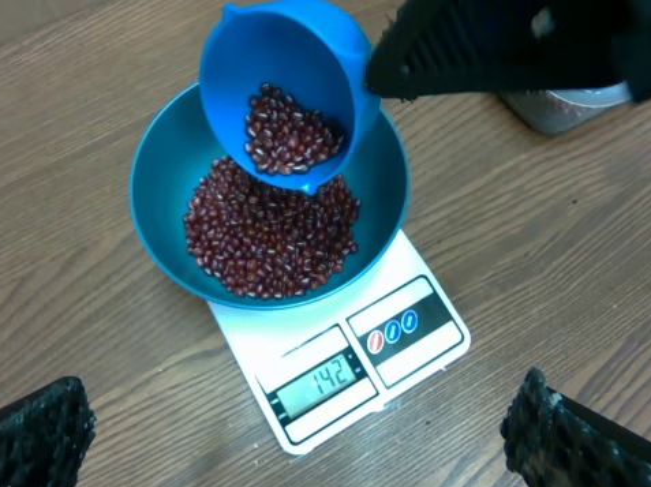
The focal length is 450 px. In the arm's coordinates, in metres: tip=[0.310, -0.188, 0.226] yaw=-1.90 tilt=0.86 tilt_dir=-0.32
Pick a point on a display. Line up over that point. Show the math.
Display: at (317, 379)
Going straight down, the gripper lands at: (307, 424)
Error right in the image ≈ 0.006 m
Error up in the image ≈ 0.029 m
Image right, in the arm's axes = (cos(yaw), sin(yaw)) = (cos(-1.90), sin(-1.90)) = (-0.323, -0.946)
Image up, in the arm's axes = (-sin(yaw), cos(yaw)) = (0.946, -0.323)
Move = error right × image right + error up × image up = 0.006 × (-0.323, -0.946) + 0.029 × (0.946, -0.323) = (0.025, -0.015) m
New position = tip + move = (0.310, -0.188) + (0.025, -0.015) = (0.335, -0.203) m
Distance to move = √(0.025² + (-0.015)²) = 0.029 m
Lined up before the move (within 0.02 m)? 0.029 ≥ 0.02, so no
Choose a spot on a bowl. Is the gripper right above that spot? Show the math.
Bowl: at (164, 205)
Going straight down, the gripper lands at: (307, 424)
Error right in the image ≈ -0.097 m
Error up in the image ≈ 0.134 m
Image right, in the arm's axes = (cos(yaw), sin(yaw)) = (cos(-1.90), sin(-1.90)) = (-0.323, -0.946)
Image up, in the arm's axes = (-sin(yaw), cos(yaw)) = (0.946, -0.323)
Move = error right × image right + error up × image up = -0.097 × (-0.323, -0.946) + 0.134 × (0.946, -0.323) = (0.158, 0.048) m
New position = tip + move = (0.310, -0.188) + (0.158, 0.048) = (0.468, -0.140) m
Distance to move = √(0.158² + 0.048²) = 0.165 m
Lined up (within 0.02 m)? 0.165 ≥ 0.02, so no
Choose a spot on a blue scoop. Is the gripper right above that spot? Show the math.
Blue scoop: at (284, 94)
Going straight down, the gripper lands at: (307, 424)
Error right in the image ≈ -0.014 m
Error up in the image ≈ 0.157 m
Image right, in the arm's axes = (cos(yaw), sin(yaw)) = (cos(-1.90), sin(-1.90)) = (-0.323, -0.946)
Image up, in the arm's axes = (-sin(yaw), cos(yaw)) = (0.946, -0.323)
Move = error right × image right + error up × image up = -0.014 × (-0.323, -0.946) + 0.157 × (0.946, -0.323) = (0.153, -0.037) m
New position = tip + move = (0.310, -0.188) + (0.153, -0.037) = (0.463, -0.225) m
Distance to move = √(0.153² + (-0.037)²) = 0.157 m
Lined up (within 0.02 m)? 0.157 ≥ 0.02, so no
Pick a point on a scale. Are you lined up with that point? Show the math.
Scale: at (416, 321)
Going straight down, the gripper lands at: (307, 424)
Error right in the image ≈ 0.077 m
Error up in the image ≈ 0.070 m
Image right, in the arm's axes = (cos(yaw), sin(yaw)) = (cos(-1.90), sin(-1.90)) = (-0.323, -0.946)
Image up, in the arm's axes = (-sin(yaw), cos(yaw)) = (0.946, -0.323)
Move = error right × image right + error up × image up = 0.077 × (-0.323, -0.946) + 0.070 × (0.946, -0.323) = (0.041, -0.095) m
New position = tip + move = (0.310, -0.188) + (0.041, -0.095) = (0.351, -0.283) m
Distance to move = √(0.041² + (-0.095)²) = 0.103 m
Lined up (within 0.02 m)? 0.103 ≥ 0.02, so no
